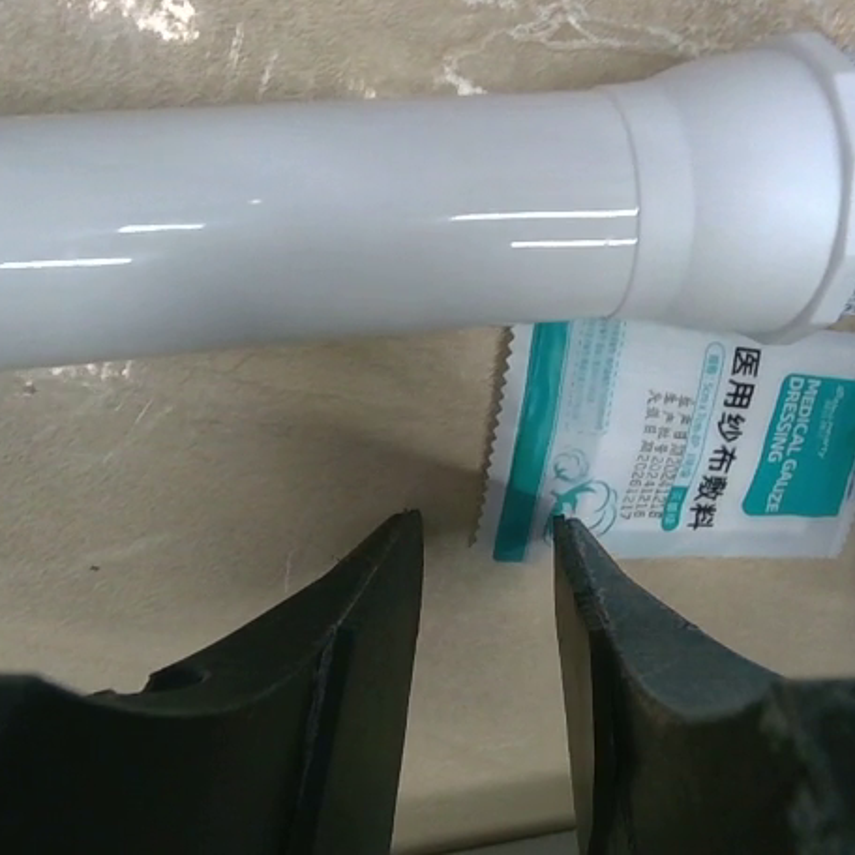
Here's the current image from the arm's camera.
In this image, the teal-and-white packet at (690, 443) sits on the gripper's right.
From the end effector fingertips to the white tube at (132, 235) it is 85 millimetres.
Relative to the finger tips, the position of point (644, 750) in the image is lower.
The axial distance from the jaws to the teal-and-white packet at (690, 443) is 21 millimetres.
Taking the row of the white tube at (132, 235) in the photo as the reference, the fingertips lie below it.
